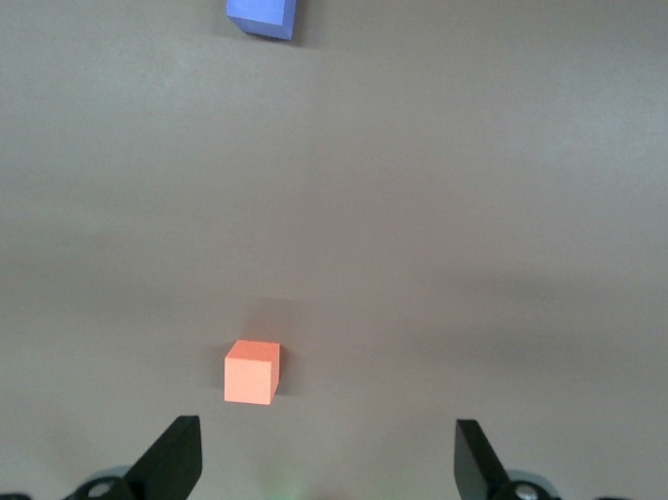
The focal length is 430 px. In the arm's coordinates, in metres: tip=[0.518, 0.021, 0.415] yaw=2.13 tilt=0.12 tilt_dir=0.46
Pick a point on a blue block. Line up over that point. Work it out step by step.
Blue block: pixel (264, 17)
Where the gripper would land: (352, 240)
Error right in the picture ≈ -0.086 m
Error up in the picture ≈ 0.249 m
Picture right, in the arm's axes = (cos(yaw), sin(yaw)) = (cos(2.13), sin(2.13)) = (-0.531, 0.848)
Picture up, in the arm's axes = (-sin(yaw), cos(yaw)) = (-0.848, -0.531)
Move = error right × picture right + error up × picture up = -0.086 × (-0.531, 0.848) + 0.249 × (-0.848, -0.531) = (-0.165, -0.205) m
Target = tip + move = (0.518, 0.021) + (-0.165, -0.205) = (0.353, -0.184) m
Distance to move = √((-0.165)² + (-0.205)²) = 0.263 m
Lined up before the move (within 0.02 m)? 0.263 ≥ 0.02, so no
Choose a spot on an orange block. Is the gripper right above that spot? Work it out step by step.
Orange block: pixel (251, 362)
Where the gripper would land: (352, 240)
Error right in the picture ≈ -0.131 m
Error up in the picture ≈ -0.147 m
Picture right, in the arm's axes = (cos(yaw), sin(yaw)) = (cos(2.13), sin(2.13)) = (-0.531, 0.848)
Picture up, in the arm's axes = (-sin(yaw), cos(yaw)) = (-0.848, -0.531)
Move = error right × picture right + error up × picture up = -0.131 × (-0.531, 0.848) + (-0.147) × (-0.848, -0.531) = (0.194, -0.033) m
Target = tip + move = (0.518, 0.021) + (0.194, -0.033) = (0.712, -0.012) m
Distance to move = √(0.194² + (-0.033)²) = 0.197 m
Lined up (within 0.02 m)? 0.197 ≥ 0.02, so no
